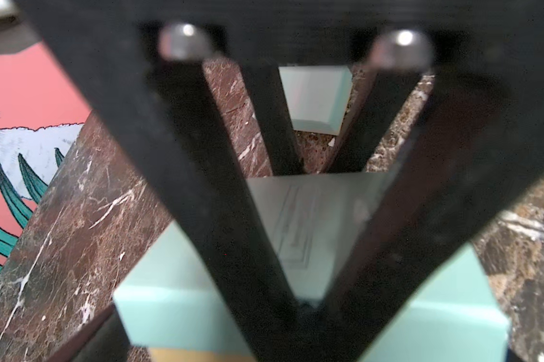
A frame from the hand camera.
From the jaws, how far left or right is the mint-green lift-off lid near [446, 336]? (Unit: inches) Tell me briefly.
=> Roughly 1.2 inches to the right for the mint-green lift-off lid near [446, 336].
